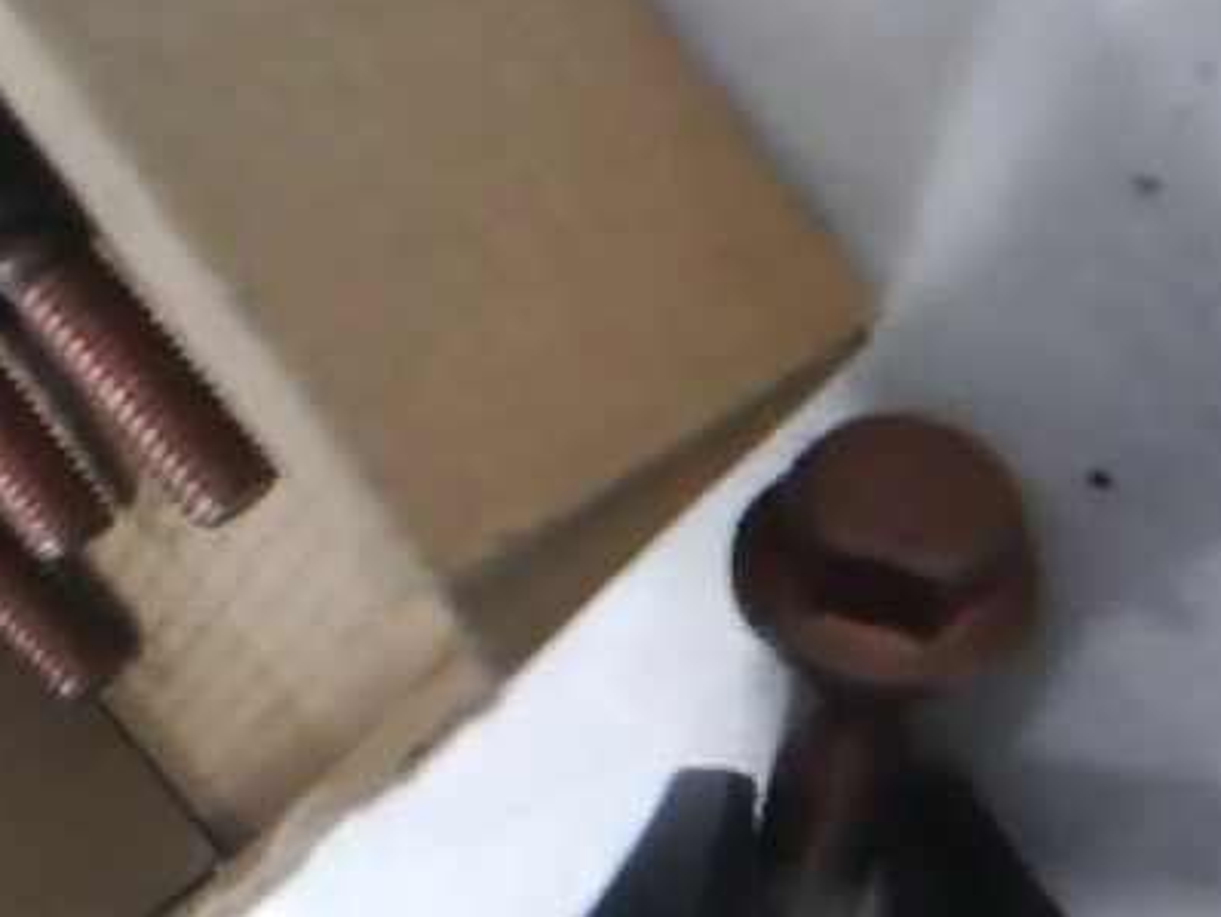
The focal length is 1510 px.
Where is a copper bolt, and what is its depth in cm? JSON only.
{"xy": [78, 311], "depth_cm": 14.4}
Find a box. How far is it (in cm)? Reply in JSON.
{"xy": [378, 127], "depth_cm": 8.1}
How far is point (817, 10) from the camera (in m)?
0.096
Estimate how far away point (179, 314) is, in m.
0.072
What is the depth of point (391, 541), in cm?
7.2
